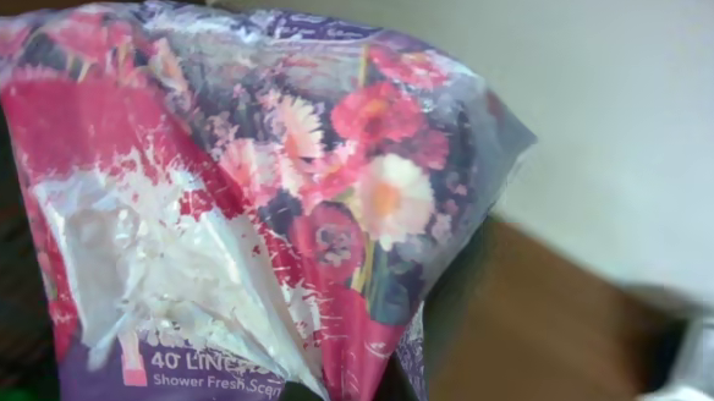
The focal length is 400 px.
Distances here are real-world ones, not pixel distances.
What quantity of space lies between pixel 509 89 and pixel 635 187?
7.26 inches

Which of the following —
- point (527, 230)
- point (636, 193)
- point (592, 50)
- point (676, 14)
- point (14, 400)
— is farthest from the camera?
point (527, 230)

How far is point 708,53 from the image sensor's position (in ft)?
1.098

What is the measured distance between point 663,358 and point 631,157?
289 mm

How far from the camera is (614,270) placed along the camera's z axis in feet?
1.880

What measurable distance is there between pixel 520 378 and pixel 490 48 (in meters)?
0.398

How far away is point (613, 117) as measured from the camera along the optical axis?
41.3 centimetres

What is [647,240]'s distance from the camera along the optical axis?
503 mm

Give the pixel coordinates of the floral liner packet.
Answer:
(267, 196)

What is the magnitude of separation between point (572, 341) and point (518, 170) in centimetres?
24.3

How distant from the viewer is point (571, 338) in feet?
1.752

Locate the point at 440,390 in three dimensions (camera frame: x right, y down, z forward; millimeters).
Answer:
(100, 227, 469)

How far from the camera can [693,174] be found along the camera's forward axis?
0.412 m

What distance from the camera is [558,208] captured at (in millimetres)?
541

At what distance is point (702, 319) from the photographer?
0.484m

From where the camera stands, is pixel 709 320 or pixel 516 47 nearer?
pixel 516 47

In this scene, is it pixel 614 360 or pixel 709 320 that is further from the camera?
pixel 614 360

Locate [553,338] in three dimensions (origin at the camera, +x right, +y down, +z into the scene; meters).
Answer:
(0.263, 0.185, 0.530)
